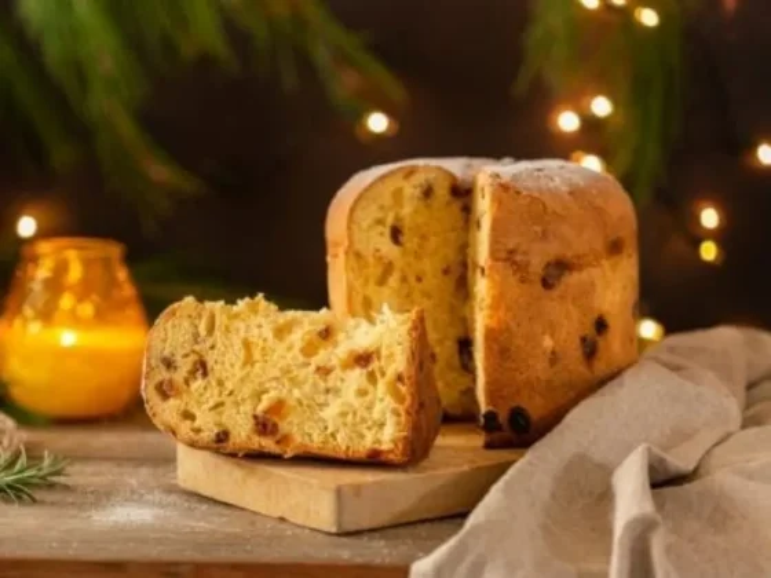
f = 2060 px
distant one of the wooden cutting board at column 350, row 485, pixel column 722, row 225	Pixel column 722, row 225
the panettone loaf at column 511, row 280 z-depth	103.4 cm
